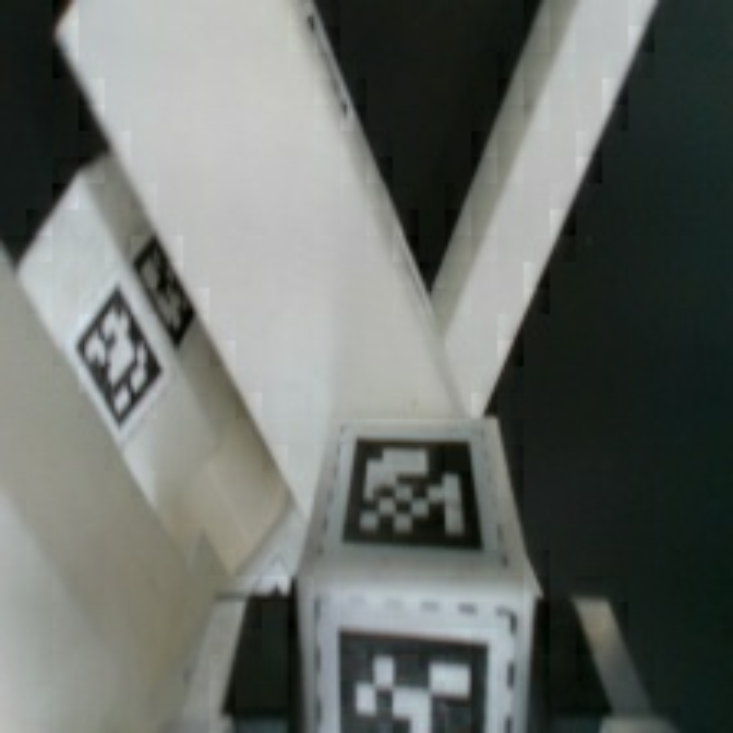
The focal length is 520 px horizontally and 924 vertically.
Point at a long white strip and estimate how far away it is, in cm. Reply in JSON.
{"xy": [574, 63], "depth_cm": 15.8}
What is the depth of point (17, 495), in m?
0.10
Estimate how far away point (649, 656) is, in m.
0.24
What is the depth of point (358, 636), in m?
0.07
